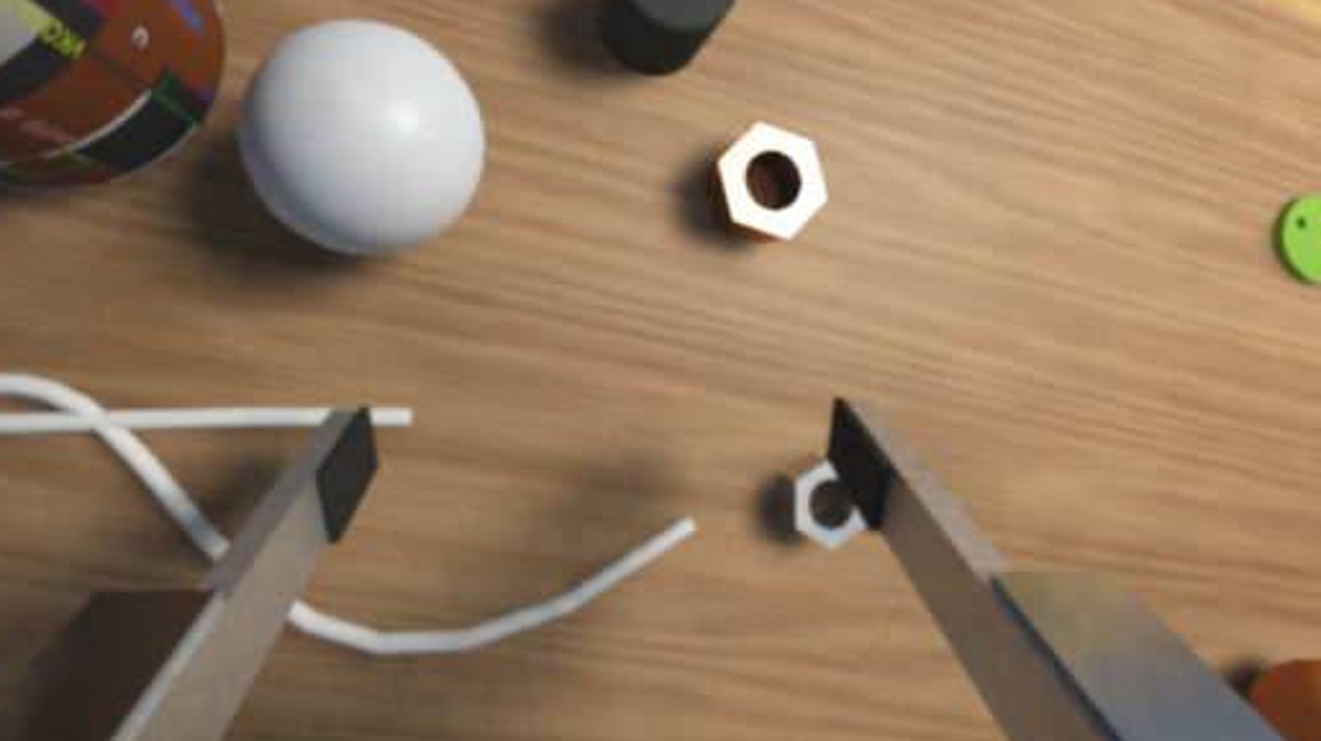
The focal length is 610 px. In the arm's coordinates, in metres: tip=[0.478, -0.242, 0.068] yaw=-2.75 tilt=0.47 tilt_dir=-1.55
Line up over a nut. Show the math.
Nut: at (796, 493)
Going straight down, the gripper lands at: (578, 412)
Gap right in the image ≈ 0.053 m
Gap up in the image ≈ -0.021 m
Image right, in the arm's axes = (cos(yaw), sin(yaw)) = (cos(-2.75), sin(-2.75)) = (-0.924, -0.382)
Image up, in the arm's axes = (-sin(yaw), cos(yaw)) = (0.382, -0.924)
Move = gap right · image right + gap up · image up = 0.053 · (-0.924, -0.382) + (-0.021) · (0.382, -0.924) = (-0.057, -0.001) m
Target = tip + move = (0.478, -0.242) + (-0.057, -0.001) = (0.421, -0.243) m
Length of the move = √((-0.057)² + (-0.001)²) = 0.057 m
Lined up already (within 0.02 m)? 0.057 ≥ 0.02, so no
